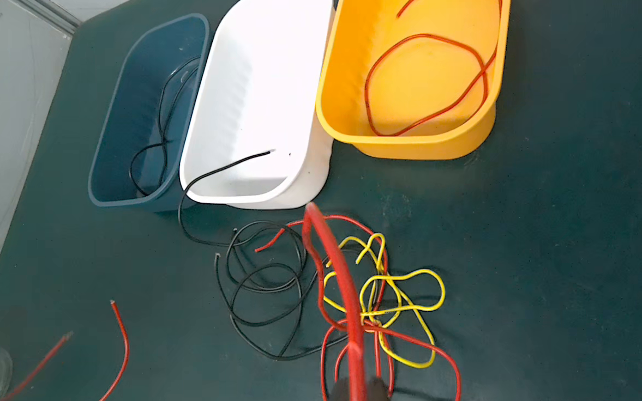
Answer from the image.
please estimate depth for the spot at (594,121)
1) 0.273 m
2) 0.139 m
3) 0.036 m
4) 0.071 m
1
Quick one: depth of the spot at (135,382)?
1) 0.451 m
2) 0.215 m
1
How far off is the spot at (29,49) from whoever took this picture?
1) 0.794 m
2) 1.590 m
1
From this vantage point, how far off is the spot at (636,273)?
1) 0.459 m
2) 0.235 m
2
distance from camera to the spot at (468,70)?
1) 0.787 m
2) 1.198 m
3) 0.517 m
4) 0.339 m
4
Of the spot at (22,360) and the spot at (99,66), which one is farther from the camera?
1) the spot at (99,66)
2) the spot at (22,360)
1
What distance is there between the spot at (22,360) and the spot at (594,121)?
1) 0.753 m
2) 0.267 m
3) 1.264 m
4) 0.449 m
1
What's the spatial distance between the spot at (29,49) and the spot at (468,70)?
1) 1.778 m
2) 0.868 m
2
